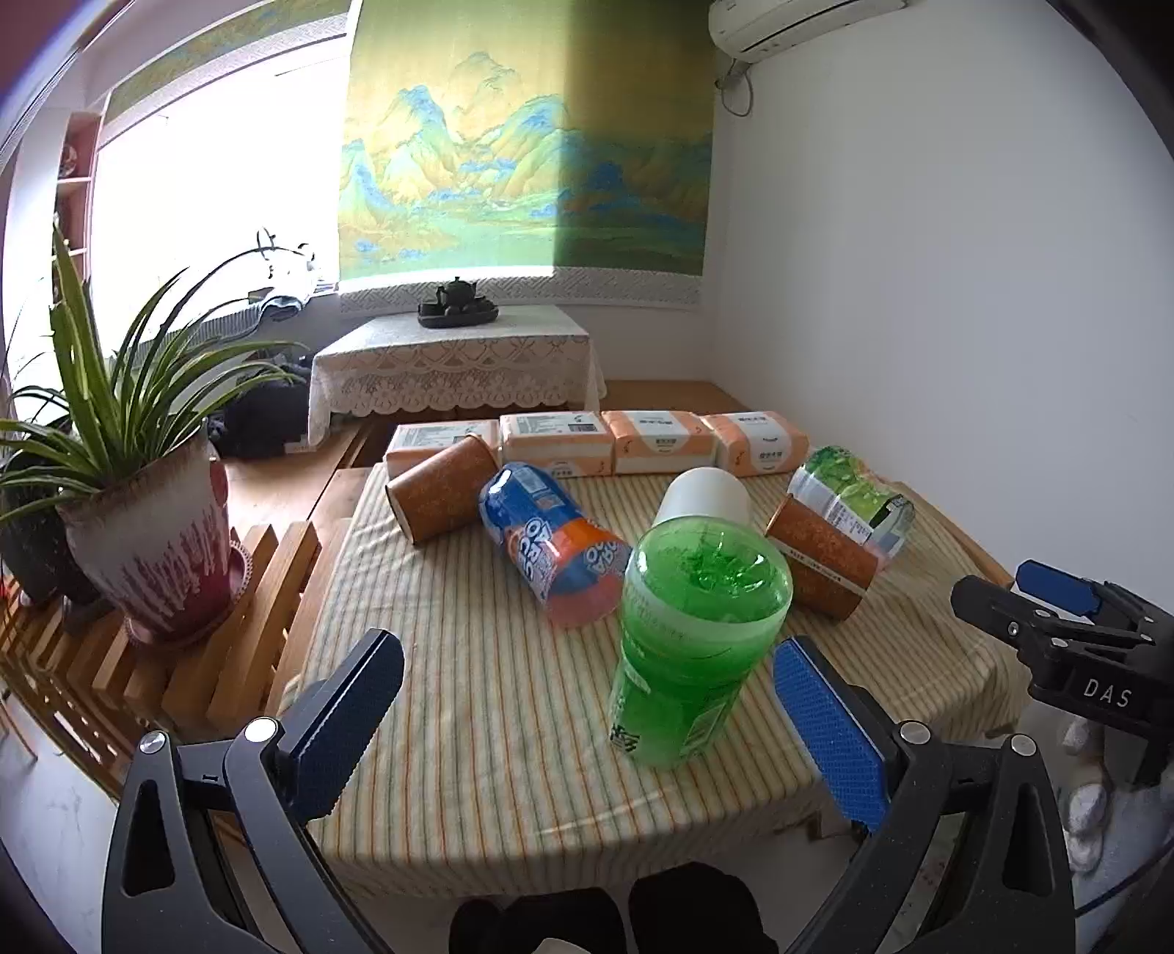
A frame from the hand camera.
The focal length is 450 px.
The real width of the blue-orange plastic cup seen at (x=551, y=547) is roughly 6 centimetres.
Looking at the green plastic cup seen at (x=698, y=639) and the striped table seen at (x=470, y=705), what sits nearer the lens is the green plastic cup.
Looking through the camera, the blue-orange plastic cup seen at (x=551, y=547) is about 27 centimetres away.
